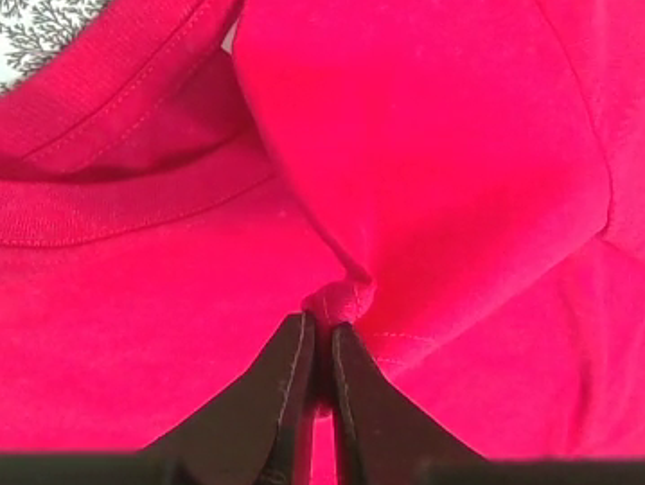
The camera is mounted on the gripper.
Range to the spot at pixel (157, 83), in centimeters? Answer in JSON.
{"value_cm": 19.2}
Range to the spot at pixel (631, 230), in centimeters? Answer in JSON.
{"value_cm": 35.7}
Range to the spot at pixel (106, 272), in centimeters? Answer in JSON.
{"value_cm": 22.0}
Range to the spot at pixel (2, 185), in centimeters? Answer in JSON.
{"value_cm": 18.2}
Range to the spot at pixel (326, 24), in centimeters? Answer in JSON.
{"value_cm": 20.6}
Range to the spot at pixel (26, 315), in centimeters? Answer in JSON.
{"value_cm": 21.5}
Estimate the camera's range to the spot at pixel (583, 137). Report lengths in centimeters. Answer in JSON.
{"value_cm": 28.4}
I want to know how far the spot at pixel (157, 83) is from the spot at pixel (583, 137). Report lengths in centimeters. Answer in JSON.
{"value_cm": 17.6}
